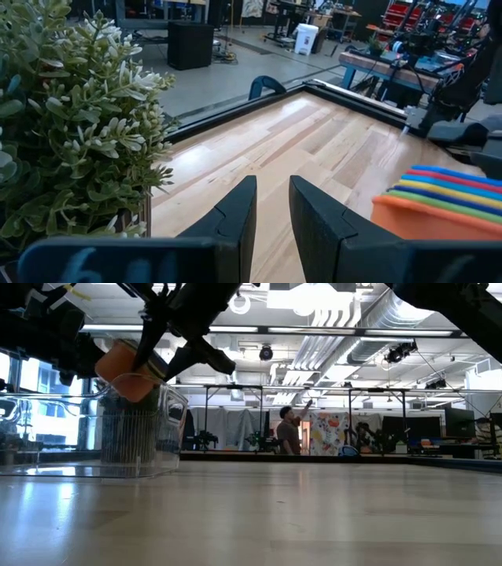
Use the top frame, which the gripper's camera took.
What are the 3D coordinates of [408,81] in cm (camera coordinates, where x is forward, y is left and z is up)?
(153.3, -95.3, 37.9)

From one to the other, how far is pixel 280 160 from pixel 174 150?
18.0cm

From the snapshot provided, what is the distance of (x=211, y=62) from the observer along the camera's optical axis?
3.926 metres

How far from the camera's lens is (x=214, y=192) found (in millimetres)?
353

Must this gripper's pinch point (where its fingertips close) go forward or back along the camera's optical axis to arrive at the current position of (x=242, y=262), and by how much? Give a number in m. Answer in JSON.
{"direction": "back", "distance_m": 0.048}

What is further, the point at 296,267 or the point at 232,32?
the point at 232,32

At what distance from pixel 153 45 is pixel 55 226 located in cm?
419.1

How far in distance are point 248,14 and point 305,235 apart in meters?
5.973

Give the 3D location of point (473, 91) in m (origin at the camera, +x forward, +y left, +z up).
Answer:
(0.554, -0.489, 0.115)

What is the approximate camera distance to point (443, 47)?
5.415 ft

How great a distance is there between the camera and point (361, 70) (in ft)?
5.564

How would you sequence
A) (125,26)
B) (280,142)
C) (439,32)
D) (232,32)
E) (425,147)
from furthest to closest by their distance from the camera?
(232,32)
(125,26)
(439,32)
(425,147)
(280,142)

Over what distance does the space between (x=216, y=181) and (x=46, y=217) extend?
0.270m

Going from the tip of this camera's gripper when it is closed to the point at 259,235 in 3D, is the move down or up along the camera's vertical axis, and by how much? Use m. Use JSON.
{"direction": "down", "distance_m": 0.091}

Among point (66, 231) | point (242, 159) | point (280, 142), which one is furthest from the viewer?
point (280, 142)

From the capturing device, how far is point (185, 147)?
1.409ft

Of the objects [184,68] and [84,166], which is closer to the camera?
[84,166]

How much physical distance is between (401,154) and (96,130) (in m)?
0.593

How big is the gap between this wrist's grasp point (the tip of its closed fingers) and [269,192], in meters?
0.269

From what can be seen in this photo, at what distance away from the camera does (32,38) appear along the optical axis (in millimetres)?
115

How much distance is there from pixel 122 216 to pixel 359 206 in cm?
34.7

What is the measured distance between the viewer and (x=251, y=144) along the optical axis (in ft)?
1.553

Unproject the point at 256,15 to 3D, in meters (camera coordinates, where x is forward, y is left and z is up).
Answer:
(5.551, -0.081, 2.812)

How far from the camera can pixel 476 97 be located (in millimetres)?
562

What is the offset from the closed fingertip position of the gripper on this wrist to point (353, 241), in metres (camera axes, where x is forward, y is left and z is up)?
(-0.052, -0.013, -0.003)

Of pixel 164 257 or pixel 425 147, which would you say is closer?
pixel 164 257

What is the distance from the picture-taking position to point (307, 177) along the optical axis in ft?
1.372
